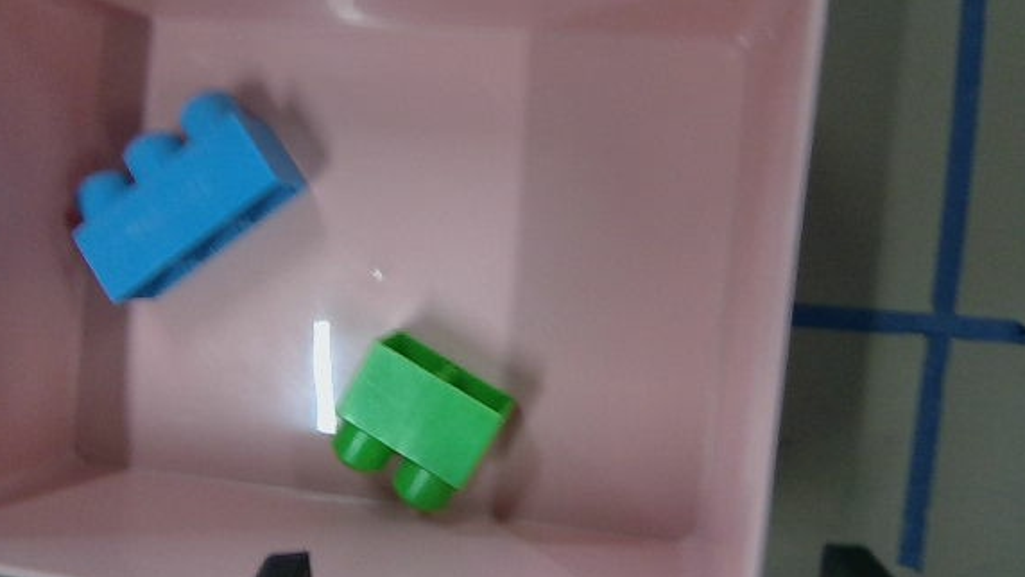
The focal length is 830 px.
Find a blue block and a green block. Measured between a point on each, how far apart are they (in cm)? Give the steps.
Blue block: pixel (199, 189), depth ≈ 35.5 cm
Green block: pixel (414, 404), depth ≈ 35.1 cm
Difference in the image plane ≈ 12.9 cm
Depth difference = 35.5 − 35.1 = 0.4 cm
Total distance = √(difference in the image plane² + depth difference²) = √(12.9² + 0.4²) = 12.9 cm
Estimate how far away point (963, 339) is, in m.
0.359
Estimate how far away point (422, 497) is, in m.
0.355
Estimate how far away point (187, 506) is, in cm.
36.8
